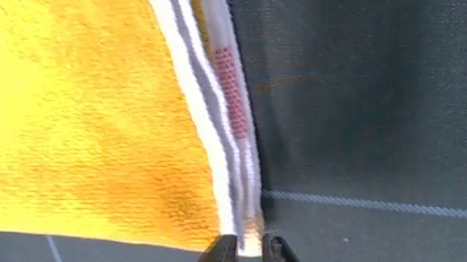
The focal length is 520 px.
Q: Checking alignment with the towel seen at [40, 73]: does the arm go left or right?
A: left
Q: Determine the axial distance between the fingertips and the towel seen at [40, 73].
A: about 46 mm
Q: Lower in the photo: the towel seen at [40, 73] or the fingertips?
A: the fingertips
